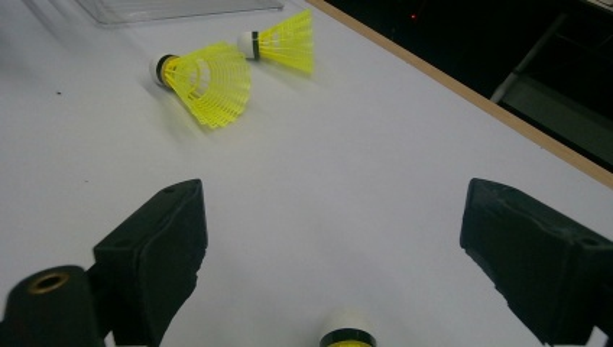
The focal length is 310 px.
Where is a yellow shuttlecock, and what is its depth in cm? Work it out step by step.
Location: (207, 75)
Edge pixels: (186, 55), (244, 109)
Span in the image = √((244 - 186)² + (109 - 55)²) = 79 px
Real span ≈ 5.9 cm
Depth = focal length × real span / span in the image = 310 × 5.9 / 79 = 23.2 cm
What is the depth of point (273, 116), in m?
0.28
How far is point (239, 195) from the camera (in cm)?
21.0
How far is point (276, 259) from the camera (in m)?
0.19
